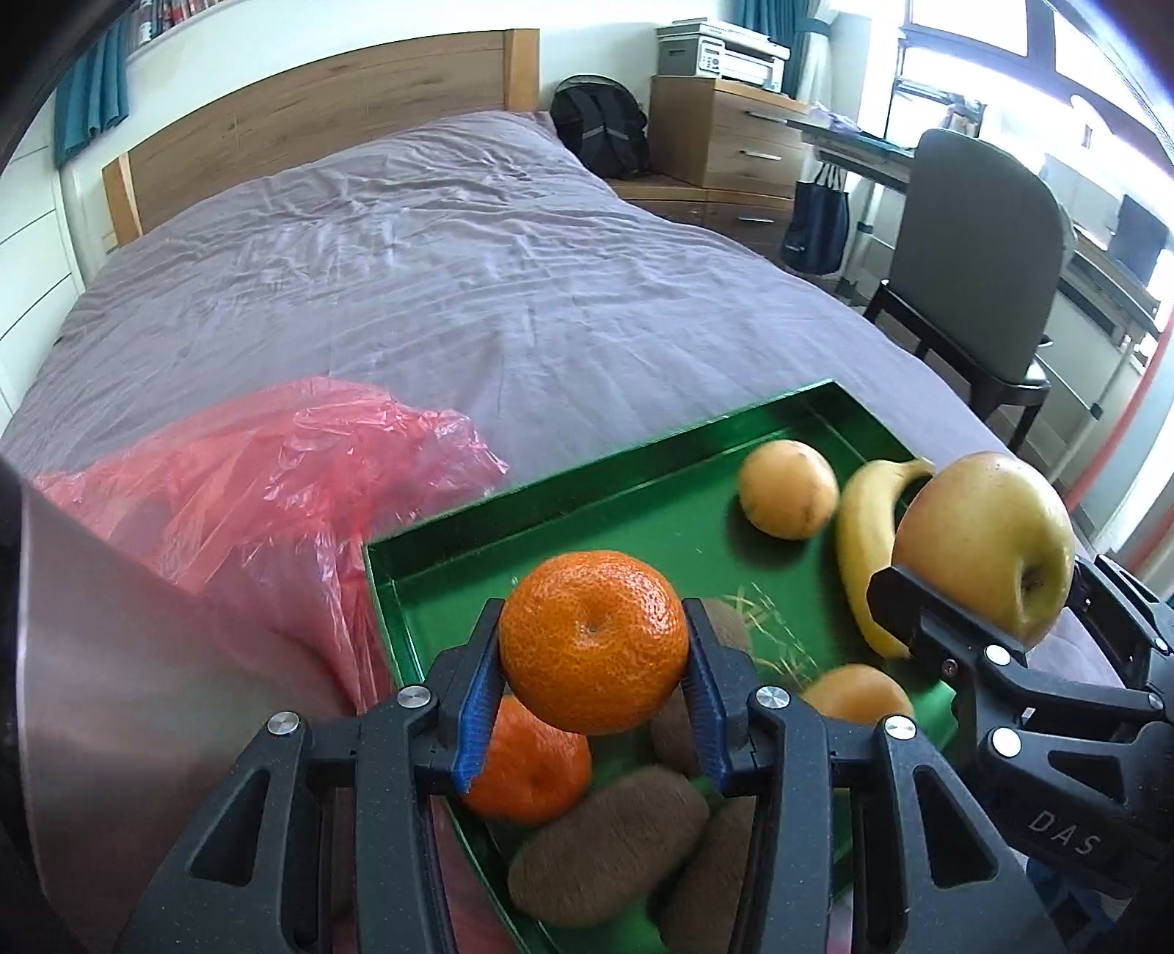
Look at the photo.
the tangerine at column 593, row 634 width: 4.2 centimetres
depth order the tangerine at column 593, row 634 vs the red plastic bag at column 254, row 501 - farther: the red plastic bag
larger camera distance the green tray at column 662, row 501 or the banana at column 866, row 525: the green tray
